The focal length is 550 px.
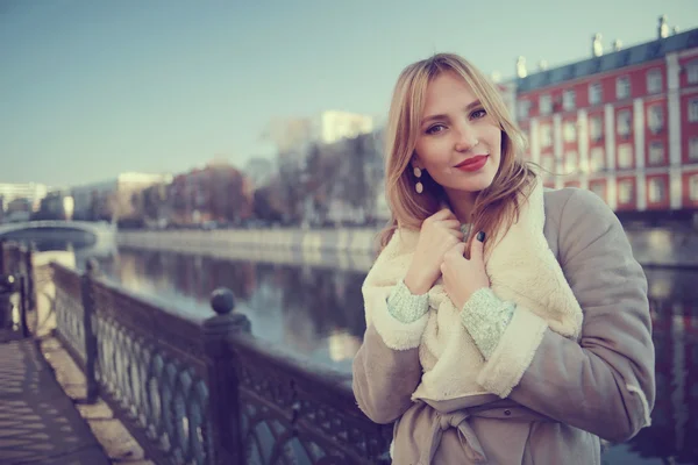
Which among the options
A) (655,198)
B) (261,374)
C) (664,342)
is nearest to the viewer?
(261,374)

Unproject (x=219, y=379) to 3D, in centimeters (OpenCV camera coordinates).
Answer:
(-52, 60, 221)

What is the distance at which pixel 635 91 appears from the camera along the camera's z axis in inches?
1212

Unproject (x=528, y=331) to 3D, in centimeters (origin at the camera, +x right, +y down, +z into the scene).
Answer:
(31, 17, 96)

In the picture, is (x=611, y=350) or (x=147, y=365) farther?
(x=147, y=365)

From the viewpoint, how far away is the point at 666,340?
11.4m

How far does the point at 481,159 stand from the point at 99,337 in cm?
409

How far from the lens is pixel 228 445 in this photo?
2.28 metres

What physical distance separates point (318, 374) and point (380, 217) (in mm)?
36265

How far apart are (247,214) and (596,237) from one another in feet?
205

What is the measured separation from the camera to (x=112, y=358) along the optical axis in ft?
13.1

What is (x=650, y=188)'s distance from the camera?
29547mm

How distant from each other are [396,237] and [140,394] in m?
2.74

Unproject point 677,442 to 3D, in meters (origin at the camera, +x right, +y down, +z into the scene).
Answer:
(4.33, 2.77, 7.21)

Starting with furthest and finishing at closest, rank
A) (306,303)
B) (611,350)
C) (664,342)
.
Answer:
(306,303)
(664,342)
(611,350)

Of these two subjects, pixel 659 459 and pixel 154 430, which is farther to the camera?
pixel 659 459

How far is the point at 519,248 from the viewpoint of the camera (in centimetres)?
102

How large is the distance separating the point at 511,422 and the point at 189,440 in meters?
2.12

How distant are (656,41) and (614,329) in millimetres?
36109

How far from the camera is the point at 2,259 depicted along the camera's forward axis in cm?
827

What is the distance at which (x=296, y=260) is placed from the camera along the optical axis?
32.4m

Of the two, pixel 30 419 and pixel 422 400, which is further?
pixel 30 419

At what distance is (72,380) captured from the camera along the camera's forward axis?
4832 millimetres
